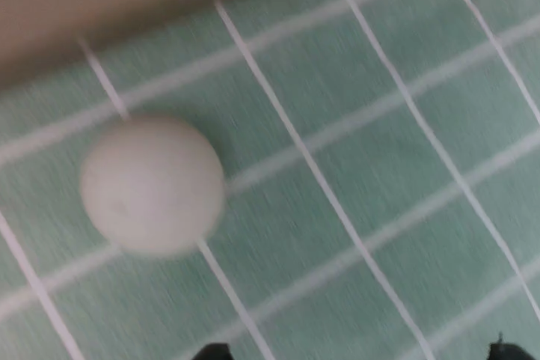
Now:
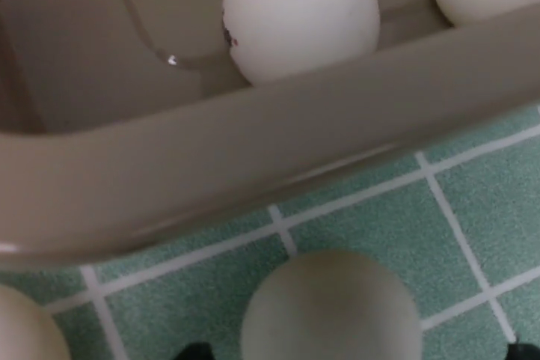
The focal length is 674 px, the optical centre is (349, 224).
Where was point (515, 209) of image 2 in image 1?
[321, 75]
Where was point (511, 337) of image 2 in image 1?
[319, 176]
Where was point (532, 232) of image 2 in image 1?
[336, 92]
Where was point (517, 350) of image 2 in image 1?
on the gripper
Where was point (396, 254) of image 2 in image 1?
[220, 120]
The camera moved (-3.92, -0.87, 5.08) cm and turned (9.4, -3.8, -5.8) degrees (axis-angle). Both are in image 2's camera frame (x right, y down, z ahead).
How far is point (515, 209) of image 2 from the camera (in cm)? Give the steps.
Same point in image 1: (321, 75)
Lens distortion: small
Corrected for the turn = (321, 75) rotated by (-9.4, 3.8, 5.8) degrees = (375, 188)
Parallax in x = 375 - 515 = -140 px
Pixels from centre = 375 - 349 = 26 px
Depth = (focal length * move right - pixels from centre * move ahead) / parallax = (674 * (-3.92) - 26 * 5.08) / (-140) = (-2642.08 - 132.08) / (-140) = -2774.16 / (-140) = 19.8 cm
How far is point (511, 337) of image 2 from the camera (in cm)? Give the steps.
Same point in image 1: (319, 176)
Lens distortion: small
Corrected for the turn = (319, 176) rotated by (-9.4, 3.8, 5.8) degrees = (363, 286)
Parallax in x = 363 - 511 = -148 px
Pixels from centre = 363 - 349 = 14 px
Depth = (focal length * move right - pixels from centre * move ahead) / parallax = (674 * (-3.92) - 14 * 5.08) / (-148) = (-2642.08 - 71.12) / (-148) = -2713.2 / (-148) = 18.3 cm
